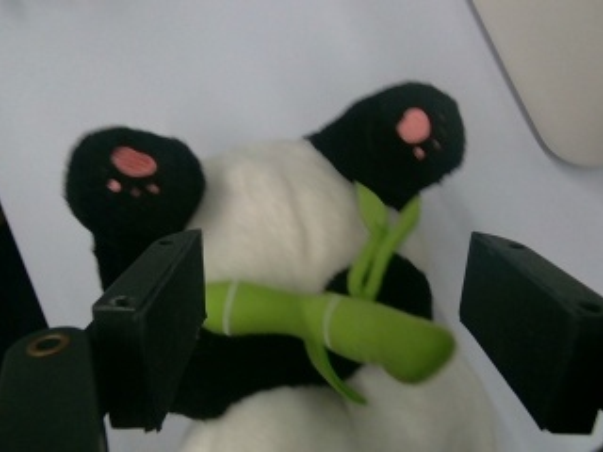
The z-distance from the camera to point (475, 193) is 269 millimetres.
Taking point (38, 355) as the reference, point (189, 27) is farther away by 239 millimetres.
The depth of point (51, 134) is 283 millimetres.
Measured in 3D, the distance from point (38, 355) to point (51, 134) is 274 millimetres.
